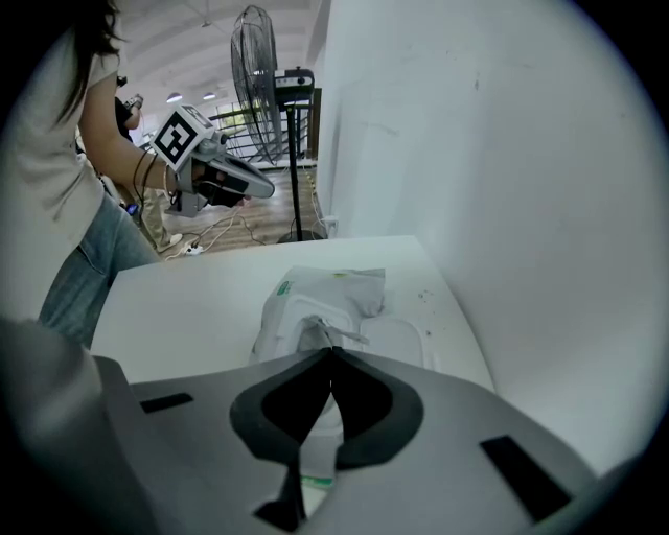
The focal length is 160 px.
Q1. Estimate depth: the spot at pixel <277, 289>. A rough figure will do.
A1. About 14 cm.

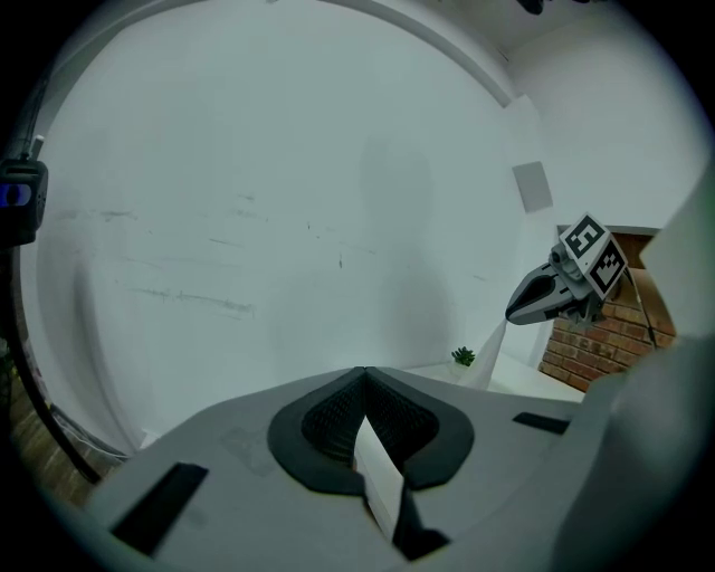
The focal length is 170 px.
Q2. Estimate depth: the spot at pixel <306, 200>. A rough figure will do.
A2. About 29 cm.

